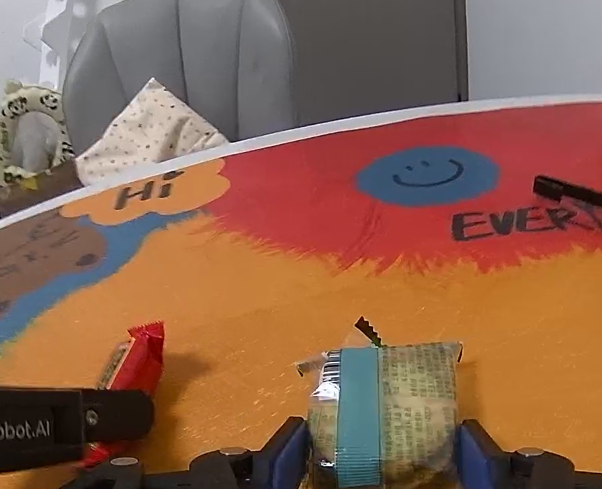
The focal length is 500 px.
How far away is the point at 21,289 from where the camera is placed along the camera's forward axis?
1.015 feet

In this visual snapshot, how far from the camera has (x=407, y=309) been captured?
217 mm

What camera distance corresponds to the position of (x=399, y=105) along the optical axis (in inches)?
72.36

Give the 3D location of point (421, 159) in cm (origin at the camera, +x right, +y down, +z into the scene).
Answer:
(8.3, -6.1, 34.4)

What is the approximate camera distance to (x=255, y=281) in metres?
0.257

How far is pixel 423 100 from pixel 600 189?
5.454ft

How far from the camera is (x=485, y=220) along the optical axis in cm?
26.4

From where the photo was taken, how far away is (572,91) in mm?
1053

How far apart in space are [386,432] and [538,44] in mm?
1340

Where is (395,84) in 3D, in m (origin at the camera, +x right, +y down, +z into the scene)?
(0.333, -0.603, 1.794)

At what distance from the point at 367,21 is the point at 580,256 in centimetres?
165.0

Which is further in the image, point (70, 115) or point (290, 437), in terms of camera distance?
point (70, 115)

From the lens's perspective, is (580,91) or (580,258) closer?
(580,258)

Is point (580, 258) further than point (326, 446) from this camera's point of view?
Yes

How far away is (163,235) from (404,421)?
0.235 m

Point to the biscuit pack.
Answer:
(388, 414)

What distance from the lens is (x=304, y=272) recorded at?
255 millimetres

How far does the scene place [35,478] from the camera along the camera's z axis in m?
0.176
